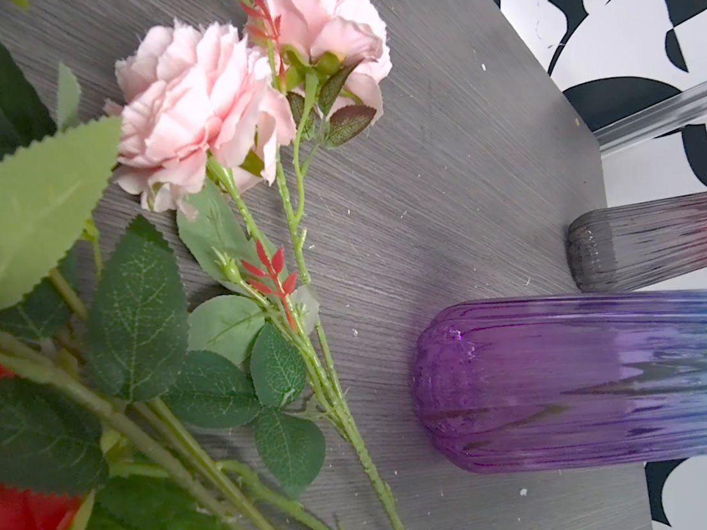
> Is the green leaf at pixel 139,318 too wide to fit between the fingers when they open to 0.05 metres?
No
> I need the image direction: is the green leaf at pixel 139,318 up or down from the peach rose at pixel 203,102 in this shot?
down
